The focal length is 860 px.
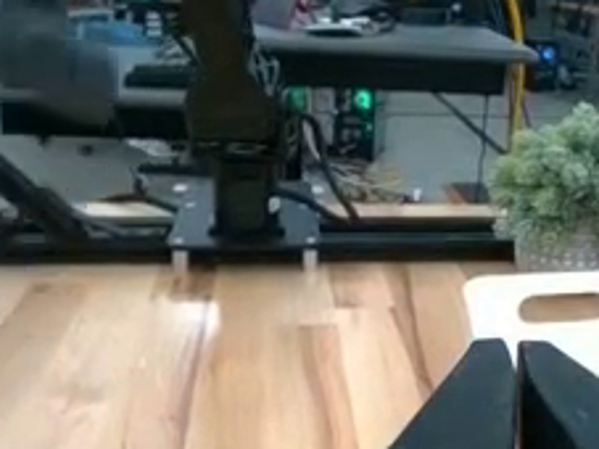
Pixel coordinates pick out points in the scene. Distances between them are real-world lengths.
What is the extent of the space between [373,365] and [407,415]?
76 millimetres

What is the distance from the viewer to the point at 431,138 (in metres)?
4.22

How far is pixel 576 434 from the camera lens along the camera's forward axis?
0.07 meters

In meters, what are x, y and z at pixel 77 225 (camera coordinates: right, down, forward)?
(-0.179, 0.001, 0.746)

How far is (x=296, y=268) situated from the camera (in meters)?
0.72

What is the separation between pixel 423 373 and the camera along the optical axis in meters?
0.54

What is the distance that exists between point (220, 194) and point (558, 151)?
277mm

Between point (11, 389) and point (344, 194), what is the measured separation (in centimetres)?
39.4

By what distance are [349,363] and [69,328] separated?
0.636ft

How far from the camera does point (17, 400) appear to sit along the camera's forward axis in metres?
0.52

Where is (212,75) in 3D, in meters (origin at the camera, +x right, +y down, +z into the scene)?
(-0.060, -0.107, 0.634)

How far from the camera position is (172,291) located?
0.68m

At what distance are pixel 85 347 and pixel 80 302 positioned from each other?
7.8cm

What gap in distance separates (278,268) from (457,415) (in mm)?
643

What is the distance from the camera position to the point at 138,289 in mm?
683

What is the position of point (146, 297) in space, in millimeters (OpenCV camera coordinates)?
(-111, 54, 665)

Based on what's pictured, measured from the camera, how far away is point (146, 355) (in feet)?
1.88

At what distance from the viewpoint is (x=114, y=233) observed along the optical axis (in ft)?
2.46
